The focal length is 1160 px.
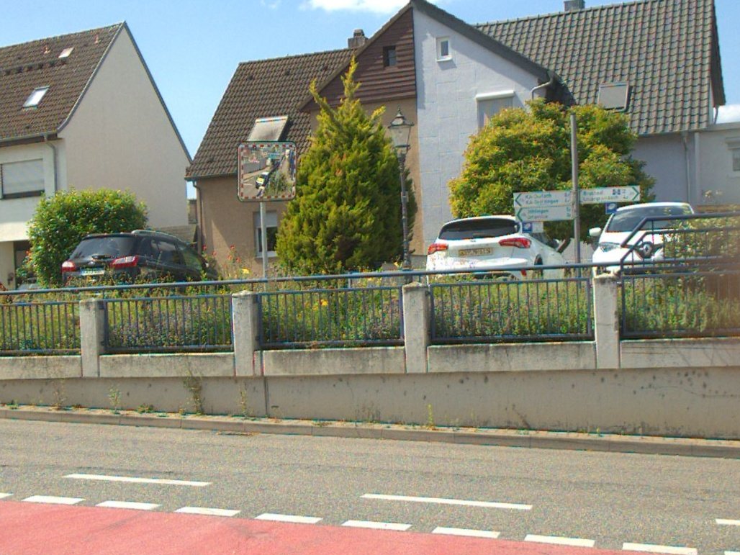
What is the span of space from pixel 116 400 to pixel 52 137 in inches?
1106

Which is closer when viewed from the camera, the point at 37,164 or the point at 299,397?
the point at 299,397

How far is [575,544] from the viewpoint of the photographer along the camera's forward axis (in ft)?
27.3

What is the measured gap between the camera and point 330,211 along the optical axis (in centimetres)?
3229

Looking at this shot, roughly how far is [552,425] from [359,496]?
611 centimetres

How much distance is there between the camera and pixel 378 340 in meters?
16.7

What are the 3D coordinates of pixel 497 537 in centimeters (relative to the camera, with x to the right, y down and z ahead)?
(92, 180, 845)

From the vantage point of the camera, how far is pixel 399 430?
15.8m

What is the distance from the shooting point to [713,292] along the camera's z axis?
16.2m

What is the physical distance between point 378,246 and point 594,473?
20561 mm

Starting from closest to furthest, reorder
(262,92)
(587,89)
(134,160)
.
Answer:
(587,89) < (262,92) < (134,160)

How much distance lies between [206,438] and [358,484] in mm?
4247

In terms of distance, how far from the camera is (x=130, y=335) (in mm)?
17495

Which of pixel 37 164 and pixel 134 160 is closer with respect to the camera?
pixel 37 164

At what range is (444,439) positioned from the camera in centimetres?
1546

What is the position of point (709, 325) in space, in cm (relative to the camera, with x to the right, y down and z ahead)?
(437, 59, 1537)

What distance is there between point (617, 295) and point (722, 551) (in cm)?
744

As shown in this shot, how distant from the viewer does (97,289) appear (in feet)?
60.9

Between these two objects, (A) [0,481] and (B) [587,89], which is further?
(B) [587,89]

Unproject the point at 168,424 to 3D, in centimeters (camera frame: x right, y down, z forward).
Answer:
(-292, 204, 1672)

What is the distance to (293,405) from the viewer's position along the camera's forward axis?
54.8ft

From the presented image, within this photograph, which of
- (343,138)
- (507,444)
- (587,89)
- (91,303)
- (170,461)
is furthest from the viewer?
(587,89)

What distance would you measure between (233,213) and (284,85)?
18.3 ft
